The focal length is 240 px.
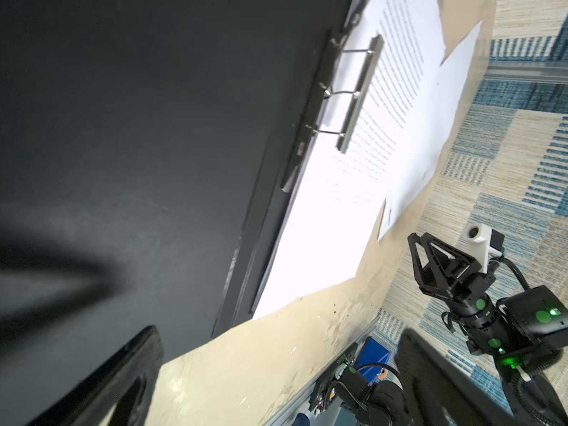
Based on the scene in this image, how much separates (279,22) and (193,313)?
14.9 centimetres

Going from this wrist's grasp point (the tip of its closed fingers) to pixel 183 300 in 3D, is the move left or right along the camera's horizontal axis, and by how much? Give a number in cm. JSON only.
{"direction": "left", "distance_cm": 5.4}

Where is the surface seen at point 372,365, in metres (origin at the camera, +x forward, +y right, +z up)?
(0.620, 0.228, -0.368)

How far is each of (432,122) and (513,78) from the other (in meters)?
0.450

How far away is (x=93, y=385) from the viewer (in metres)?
0.066

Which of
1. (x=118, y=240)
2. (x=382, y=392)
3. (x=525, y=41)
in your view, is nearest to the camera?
(x=118, y=240)

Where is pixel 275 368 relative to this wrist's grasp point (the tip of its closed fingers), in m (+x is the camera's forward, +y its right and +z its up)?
(0.183, -0.010, -0.119)

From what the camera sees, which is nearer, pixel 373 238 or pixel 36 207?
pixel 36 207

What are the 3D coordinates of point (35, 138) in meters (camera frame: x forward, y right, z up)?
(0.067, -0.071, 0.020)

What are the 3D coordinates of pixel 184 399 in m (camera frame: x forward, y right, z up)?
(0.173, -0.072, -0.125)

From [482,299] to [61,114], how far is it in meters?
0.512

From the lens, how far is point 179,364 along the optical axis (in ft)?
0.510

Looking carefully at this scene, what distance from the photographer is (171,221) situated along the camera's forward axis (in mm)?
107

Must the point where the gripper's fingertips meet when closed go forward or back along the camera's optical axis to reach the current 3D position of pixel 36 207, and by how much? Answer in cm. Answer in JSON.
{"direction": "back", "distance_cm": 2.2}

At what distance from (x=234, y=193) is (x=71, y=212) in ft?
0.216

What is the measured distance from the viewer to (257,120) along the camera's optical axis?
0.392ft

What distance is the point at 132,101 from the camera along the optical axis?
0.261 ft

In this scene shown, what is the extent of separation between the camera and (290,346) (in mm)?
289

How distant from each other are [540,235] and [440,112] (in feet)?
1.481

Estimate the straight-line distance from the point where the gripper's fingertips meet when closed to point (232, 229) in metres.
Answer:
0.064

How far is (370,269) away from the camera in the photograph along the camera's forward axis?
44.5 centimetres

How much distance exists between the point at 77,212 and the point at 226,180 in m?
0.059

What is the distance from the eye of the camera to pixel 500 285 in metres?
0.610

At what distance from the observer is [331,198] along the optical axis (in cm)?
21.1

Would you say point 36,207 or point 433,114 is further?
point 433,114

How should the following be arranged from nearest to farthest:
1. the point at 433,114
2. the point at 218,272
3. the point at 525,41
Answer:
the point at 218,272
the point at 433,114
the point at 525,41
